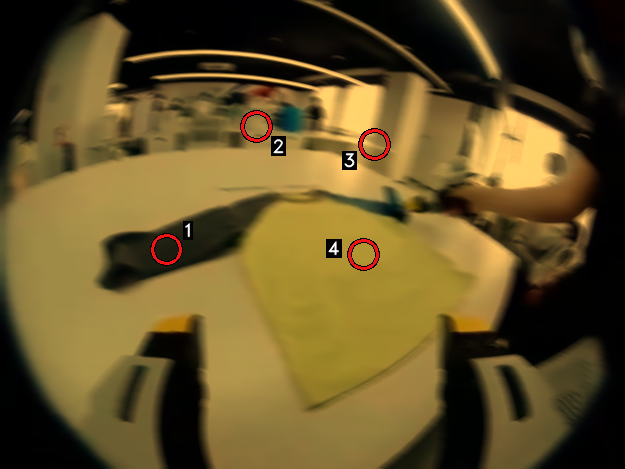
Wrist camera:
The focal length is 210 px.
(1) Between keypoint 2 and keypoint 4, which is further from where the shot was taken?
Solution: keypoint 2
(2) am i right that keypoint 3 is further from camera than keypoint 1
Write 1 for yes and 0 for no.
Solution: 1
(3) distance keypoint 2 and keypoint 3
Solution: roughly 105.8 in
